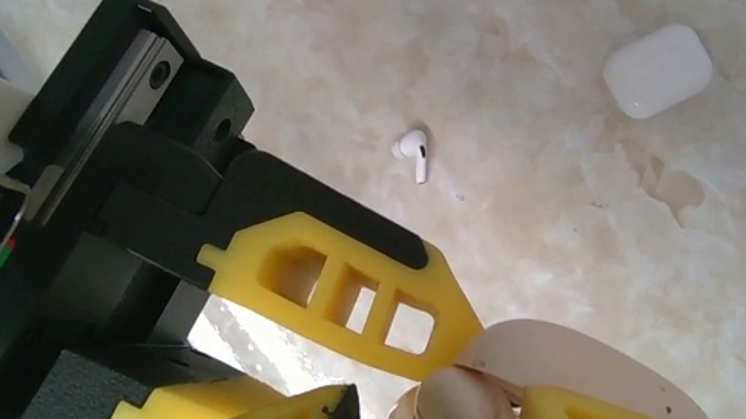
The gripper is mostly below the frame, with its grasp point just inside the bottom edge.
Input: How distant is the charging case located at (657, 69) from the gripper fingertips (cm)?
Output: 30.9 cm
